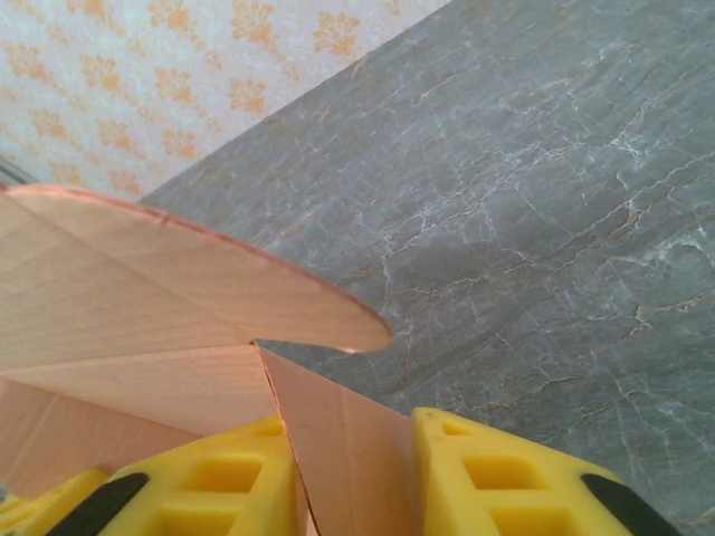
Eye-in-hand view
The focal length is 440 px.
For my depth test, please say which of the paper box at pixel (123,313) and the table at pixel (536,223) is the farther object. table
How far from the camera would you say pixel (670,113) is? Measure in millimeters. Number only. 219
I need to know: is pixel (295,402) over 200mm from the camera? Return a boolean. false
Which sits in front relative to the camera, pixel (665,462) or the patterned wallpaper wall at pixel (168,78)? pixel (665,462)
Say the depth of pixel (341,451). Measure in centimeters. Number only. 7.9
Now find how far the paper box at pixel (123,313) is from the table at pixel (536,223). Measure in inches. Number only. 8.1
